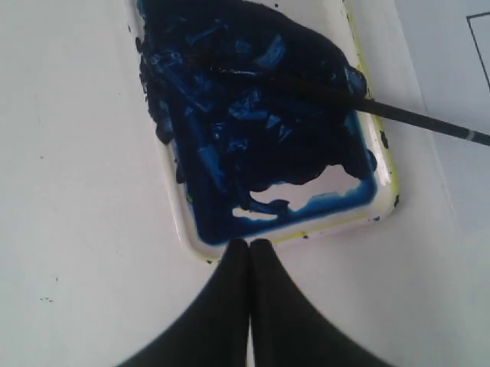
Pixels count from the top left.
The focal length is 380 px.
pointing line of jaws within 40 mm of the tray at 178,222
No
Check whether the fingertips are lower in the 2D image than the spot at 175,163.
Yes
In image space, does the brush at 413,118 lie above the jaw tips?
Yes
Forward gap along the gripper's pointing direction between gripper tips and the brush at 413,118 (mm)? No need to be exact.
226 mm
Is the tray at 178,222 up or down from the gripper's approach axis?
Down
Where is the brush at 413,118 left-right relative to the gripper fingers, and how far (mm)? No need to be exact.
147 mm to the right
